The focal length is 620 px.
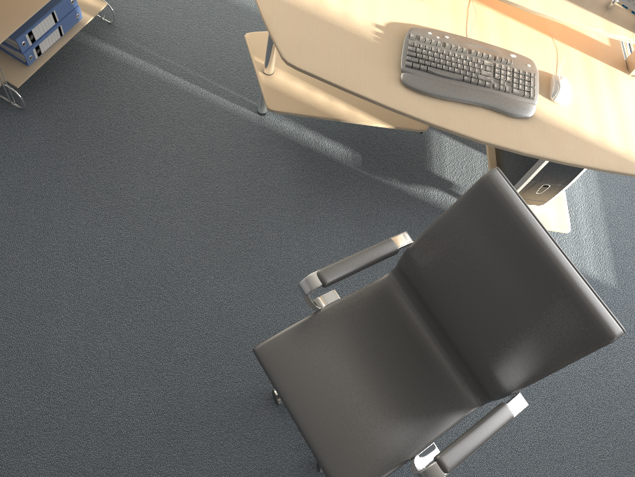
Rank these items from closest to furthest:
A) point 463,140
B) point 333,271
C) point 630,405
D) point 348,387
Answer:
point 333,271 < point 348,387 < point 630,405 < point 463,140

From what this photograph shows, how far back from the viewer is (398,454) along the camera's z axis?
169cm

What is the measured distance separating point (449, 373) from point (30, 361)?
1406mm

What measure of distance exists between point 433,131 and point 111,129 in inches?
55.7

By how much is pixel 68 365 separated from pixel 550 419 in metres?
1.78

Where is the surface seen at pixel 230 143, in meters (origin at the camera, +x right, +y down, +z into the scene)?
(-0.37, -0.41, 2.63)

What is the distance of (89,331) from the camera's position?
2213 millimetres

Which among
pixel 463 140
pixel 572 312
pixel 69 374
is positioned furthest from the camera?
pixel 463 140

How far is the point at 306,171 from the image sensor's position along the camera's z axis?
264cm

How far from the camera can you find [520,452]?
2.30m

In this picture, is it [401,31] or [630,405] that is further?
[630,405]

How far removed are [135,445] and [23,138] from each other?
1282 millimetres

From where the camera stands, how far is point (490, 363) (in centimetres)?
165

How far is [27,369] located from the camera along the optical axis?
2128mm

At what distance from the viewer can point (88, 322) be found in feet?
7.31

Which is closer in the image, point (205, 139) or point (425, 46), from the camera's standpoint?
point (425, 46)

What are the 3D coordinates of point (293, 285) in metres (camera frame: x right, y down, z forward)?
(-0.09, 0.18, 2.42)

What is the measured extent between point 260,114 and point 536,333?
162 cm

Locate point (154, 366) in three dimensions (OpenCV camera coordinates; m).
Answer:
(-0.58, 0.45, 2.20)

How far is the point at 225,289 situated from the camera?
236 centimetres

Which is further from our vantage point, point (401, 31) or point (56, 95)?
point (56, 95)

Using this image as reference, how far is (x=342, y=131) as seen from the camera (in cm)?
275

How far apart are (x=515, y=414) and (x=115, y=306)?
56.1 inches
